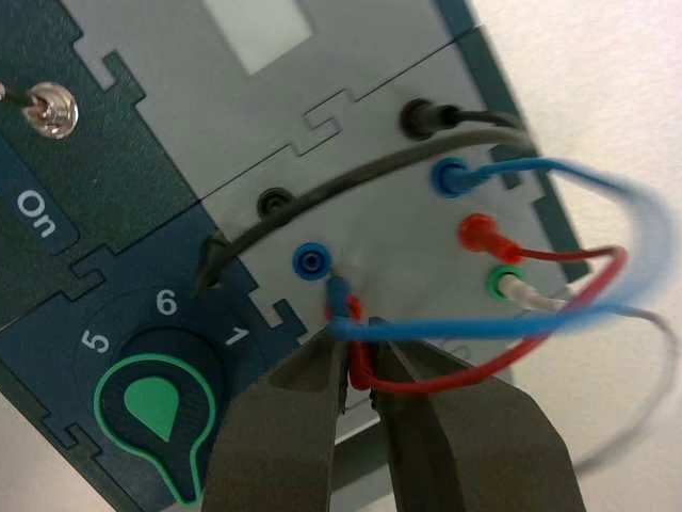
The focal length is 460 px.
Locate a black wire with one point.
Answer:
(362, 176)

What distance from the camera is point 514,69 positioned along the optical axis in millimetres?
233

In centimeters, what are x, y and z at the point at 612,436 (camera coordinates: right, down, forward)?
(18.1, 12.1, 30.5)

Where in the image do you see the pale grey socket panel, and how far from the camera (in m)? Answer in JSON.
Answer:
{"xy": [384, 228], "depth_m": 0.163}

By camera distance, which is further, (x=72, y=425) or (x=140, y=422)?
(x=72, y=425)

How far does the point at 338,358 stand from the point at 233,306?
2.96 inches

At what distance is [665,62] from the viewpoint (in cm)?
23.7

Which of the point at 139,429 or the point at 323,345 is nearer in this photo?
the point at 323,345

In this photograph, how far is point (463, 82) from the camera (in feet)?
0.492

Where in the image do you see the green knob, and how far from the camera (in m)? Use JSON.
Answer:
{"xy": [155, 410], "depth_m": 0.155}

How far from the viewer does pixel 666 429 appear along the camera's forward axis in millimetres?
305

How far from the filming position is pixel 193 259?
0.162 m

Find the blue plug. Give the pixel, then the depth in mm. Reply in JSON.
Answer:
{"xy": [450, 177], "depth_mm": 156}

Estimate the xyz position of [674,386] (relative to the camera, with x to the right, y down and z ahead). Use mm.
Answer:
(215, 85, 295)

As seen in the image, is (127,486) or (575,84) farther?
(575,84)

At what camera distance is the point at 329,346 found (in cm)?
11.2

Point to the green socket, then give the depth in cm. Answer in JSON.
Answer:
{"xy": [501, 282], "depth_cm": 16.8}

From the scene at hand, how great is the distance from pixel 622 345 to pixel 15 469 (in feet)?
1.293

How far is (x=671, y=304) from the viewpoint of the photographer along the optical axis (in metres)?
0.278

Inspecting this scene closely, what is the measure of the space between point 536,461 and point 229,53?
0.139 meters

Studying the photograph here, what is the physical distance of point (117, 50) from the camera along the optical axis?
0.142 meters

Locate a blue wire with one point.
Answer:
(645, 228)

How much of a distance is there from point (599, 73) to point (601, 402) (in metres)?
0.203
